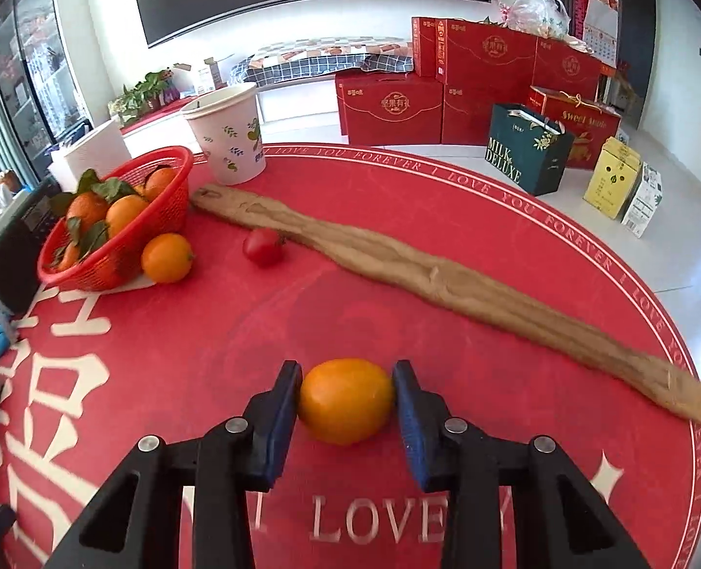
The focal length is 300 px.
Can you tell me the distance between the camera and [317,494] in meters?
0.102

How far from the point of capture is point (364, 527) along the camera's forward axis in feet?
0.300

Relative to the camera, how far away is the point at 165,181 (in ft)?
0.642

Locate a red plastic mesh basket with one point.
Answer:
(159,202)

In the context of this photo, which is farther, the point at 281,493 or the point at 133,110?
the point at 133,110

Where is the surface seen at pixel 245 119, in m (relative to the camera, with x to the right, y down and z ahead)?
(-0.086, -0.137, 0.211)

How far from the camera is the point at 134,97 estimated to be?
1.134m

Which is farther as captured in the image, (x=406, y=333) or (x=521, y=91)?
(x=521, y=91)

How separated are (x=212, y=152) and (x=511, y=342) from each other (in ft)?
0.857

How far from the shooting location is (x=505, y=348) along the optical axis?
0.136 meters

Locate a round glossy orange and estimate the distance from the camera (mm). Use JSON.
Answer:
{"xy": [346, 400], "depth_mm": 96}

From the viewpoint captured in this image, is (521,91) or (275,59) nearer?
(521,91)

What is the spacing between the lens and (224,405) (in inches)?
5.12

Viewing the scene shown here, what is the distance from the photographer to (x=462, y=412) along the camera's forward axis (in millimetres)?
119

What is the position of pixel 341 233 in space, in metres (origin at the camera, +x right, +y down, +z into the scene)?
(-0.006, -0.032, 0.185)

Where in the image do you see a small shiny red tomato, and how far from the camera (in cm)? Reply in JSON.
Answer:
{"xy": [262, 247], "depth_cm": 17.3}

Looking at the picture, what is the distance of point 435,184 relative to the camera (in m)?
0.230

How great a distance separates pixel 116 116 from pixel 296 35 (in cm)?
119.3

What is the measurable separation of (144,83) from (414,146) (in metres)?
1.574

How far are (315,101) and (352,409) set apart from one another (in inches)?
57.25
